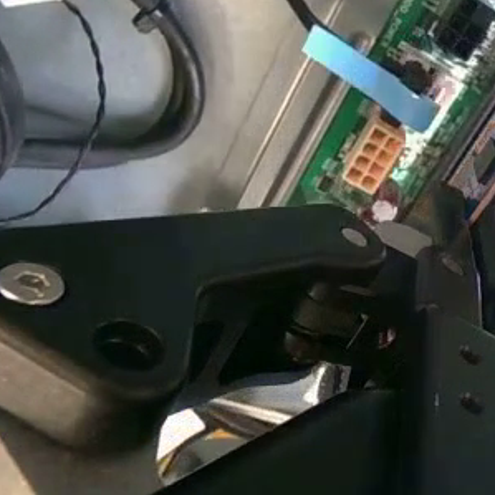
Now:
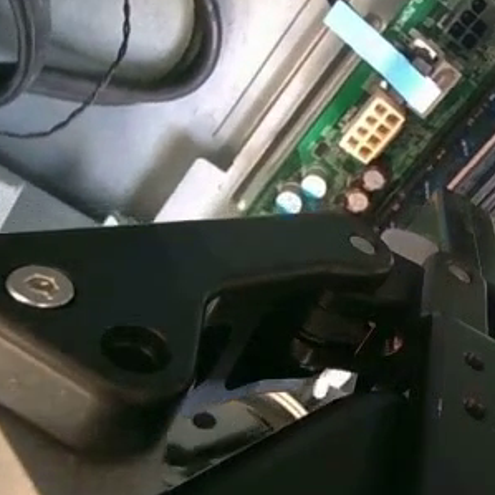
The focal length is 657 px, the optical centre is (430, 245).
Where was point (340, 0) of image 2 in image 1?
[316, 25]
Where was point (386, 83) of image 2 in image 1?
[379, 106]
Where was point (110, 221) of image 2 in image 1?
hidden
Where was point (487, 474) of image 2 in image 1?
on the gripper
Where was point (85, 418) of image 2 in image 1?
on the gripper
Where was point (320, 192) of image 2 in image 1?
hidden
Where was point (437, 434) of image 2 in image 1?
on the gripper
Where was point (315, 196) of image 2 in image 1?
hidden
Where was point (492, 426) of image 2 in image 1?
on the gripper
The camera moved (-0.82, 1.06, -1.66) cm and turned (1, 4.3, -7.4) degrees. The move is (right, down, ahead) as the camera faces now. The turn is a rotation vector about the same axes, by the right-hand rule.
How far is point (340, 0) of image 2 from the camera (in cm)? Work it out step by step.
Match in image 1: (316, 25)
Lens distortion: small
With the camera's turn undone = (316, 25) rotated by (-1, -4.3, 7.4) degrees = (294, 18)
Disparity in x = 294 - 340 = -46 px
Pixels from centre = 294 - 430 = -136 px
Depth = (focal length · move right - pixels from centre · move ahead) / disparity = (657 · (-0.82) - (-136) · (-1.66)) / (-46) = (-538.74 - 225.76) / (-46) = -764.5 / (-46) = 16.6 cm
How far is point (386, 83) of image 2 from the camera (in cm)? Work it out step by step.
Match in image 1: (379, 106)
Lens distortion: small
With the camera's turn undone = (379, 106) rotated by (-1, -4.3, 7.4) degrees = (347, 108)
Disparity in x = 347 - 386 = -39 px
Pixels from centre = 347 - 430 = -83 px
Depth = (focal length · move right - pixels from centre · move ahead) / disparity = (657 · (-0.82) - (-83) · (-1.66)) / (-39) = (-538.74 - 137.78) / (-39) = -676.52 / (-39) = 17.3 cm
